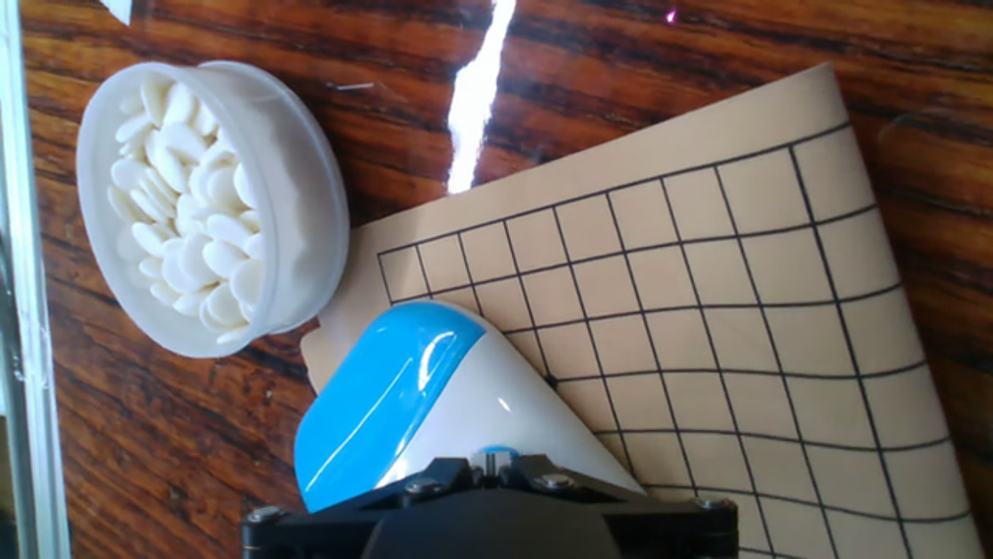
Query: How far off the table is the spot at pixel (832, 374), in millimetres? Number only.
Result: 26
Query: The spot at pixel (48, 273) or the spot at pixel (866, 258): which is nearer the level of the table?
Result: spot at pixel (48, 273)
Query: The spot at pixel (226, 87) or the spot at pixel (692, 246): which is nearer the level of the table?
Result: spot at pixel (692, 246)
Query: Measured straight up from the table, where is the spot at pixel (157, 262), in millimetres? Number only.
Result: 43
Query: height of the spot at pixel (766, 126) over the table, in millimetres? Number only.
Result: 31
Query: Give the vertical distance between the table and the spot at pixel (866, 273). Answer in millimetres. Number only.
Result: 29
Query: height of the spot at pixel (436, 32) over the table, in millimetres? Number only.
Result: 0
